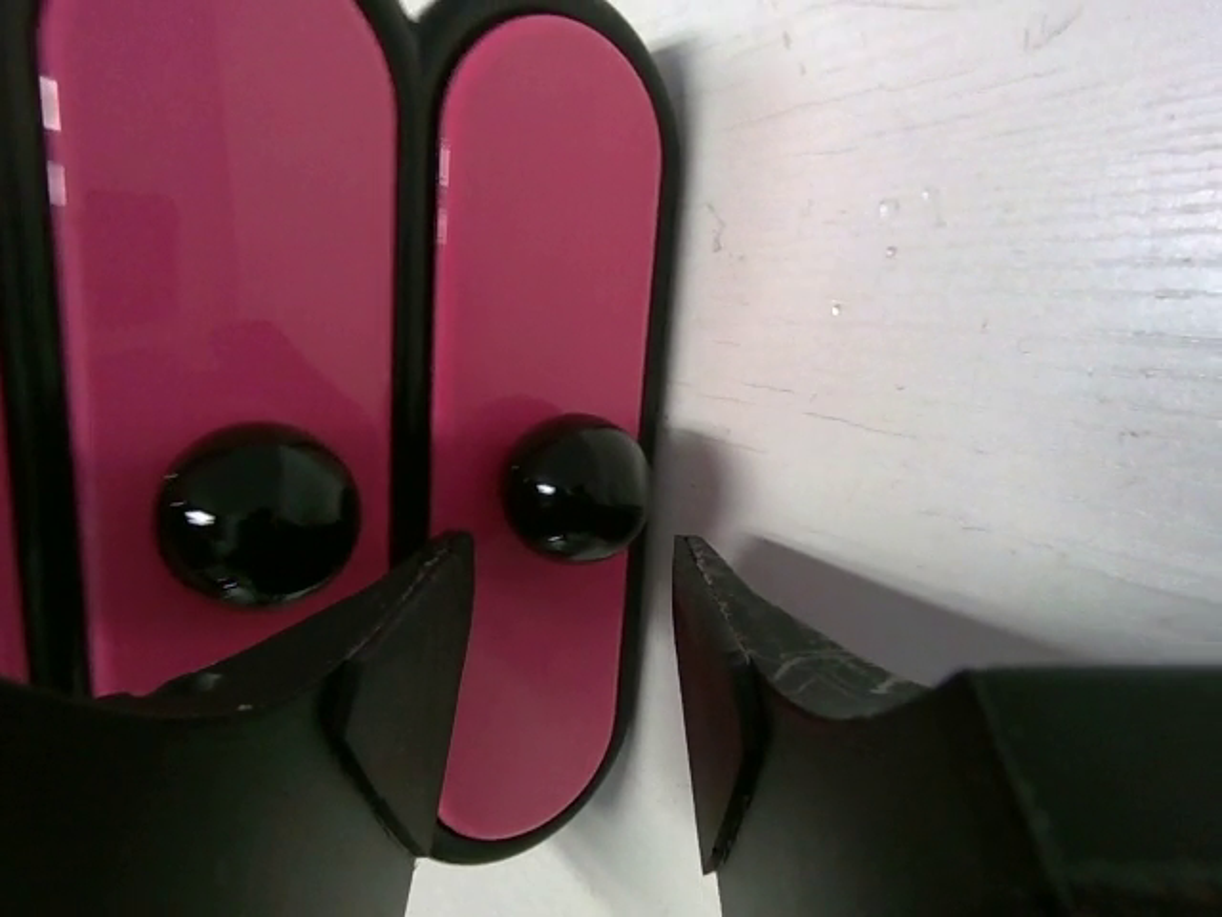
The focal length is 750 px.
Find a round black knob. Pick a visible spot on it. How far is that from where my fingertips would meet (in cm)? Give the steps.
Where the fingertips would meet: at (569, 550), depth ≈ 14.9 cm
Round black knob: at (256, 507), depth ≈ 11.3 cm
Forward = object depth − fingertip depth = 11.3 − 14.9 = -3.6 cm
Right of the fingertips ≈ -4.6 cm
Down from the fingertips ≈ -1.0 cm
Total distance = √(forward² + right² + down²) = √((-3.6)² + (-4.6)² + (-1.0)²) = 5.9 cm
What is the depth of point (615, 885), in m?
0.21
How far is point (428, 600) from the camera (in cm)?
11.2
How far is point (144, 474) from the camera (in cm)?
11.7
